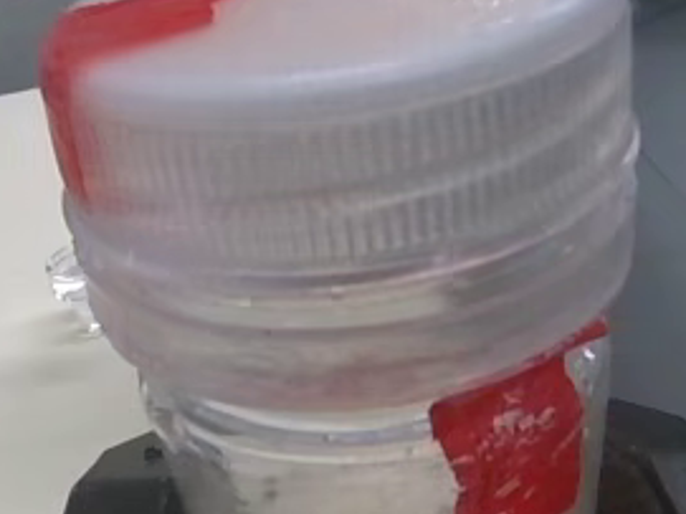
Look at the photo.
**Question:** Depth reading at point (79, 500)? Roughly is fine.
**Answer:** Maybe 3 inches.

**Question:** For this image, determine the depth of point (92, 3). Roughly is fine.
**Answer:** The camera is 3 inches from point (92, 3).

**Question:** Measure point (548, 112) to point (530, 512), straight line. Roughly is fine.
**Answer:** Around 1 inch.

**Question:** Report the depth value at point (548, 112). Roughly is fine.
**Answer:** Around 2 inches.

